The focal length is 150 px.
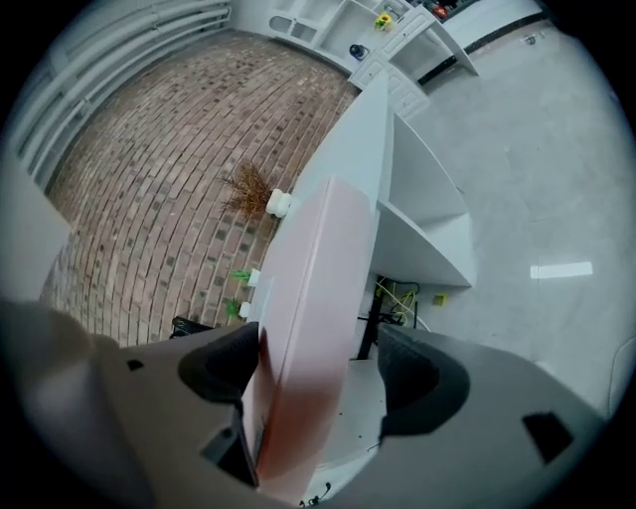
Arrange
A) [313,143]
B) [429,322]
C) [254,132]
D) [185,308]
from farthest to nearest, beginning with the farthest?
1. [313,143]
2. [254,132]
3. [429,322]
4. [185,308]

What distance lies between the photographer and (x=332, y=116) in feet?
3.120

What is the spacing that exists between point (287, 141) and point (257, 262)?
718 millimetres

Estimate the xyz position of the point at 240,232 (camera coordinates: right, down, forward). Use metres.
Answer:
(-0.343, -0.087, 0.630)

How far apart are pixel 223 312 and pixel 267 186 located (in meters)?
0.555

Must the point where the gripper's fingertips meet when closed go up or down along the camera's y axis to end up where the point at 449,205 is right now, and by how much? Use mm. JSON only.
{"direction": "up", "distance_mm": 258}

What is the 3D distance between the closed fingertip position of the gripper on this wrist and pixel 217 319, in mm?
659

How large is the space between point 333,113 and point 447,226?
1.170 meters

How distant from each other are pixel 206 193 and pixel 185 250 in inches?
10.58

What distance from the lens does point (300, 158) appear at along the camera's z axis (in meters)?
0.792

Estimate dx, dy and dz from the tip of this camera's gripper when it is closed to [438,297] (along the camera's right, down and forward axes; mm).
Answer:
(579, 166, 472)

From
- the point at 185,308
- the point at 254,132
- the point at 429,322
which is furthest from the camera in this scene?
the point at 254,132

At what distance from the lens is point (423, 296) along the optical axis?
0.641 m

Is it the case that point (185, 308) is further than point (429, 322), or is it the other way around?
point (429, 322)

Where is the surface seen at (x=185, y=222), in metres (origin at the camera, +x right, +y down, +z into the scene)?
(-0.572, -0.127, 0.522)

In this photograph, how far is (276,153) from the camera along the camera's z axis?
731 mm

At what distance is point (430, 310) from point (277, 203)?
2.704 ft

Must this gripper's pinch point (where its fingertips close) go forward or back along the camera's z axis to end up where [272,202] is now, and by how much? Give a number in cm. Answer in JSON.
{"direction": "forward", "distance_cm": 41.7}

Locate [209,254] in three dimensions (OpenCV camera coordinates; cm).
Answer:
(-46.2, 1.1, 56.2)

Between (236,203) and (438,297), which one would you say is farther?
(438,297)

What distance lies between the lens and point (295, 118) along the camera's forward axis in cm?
80.4

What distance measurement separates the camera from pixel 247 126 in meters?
0.665

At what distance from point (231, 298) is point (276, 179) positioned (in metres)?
0.617

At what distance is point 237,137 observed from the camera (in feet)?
2.089

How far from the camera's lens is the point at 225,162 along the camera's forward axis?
60.9 cm

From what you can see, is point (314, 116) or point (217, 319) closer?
point (217, 319)

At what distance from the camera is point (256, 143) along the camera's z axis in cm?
68.4
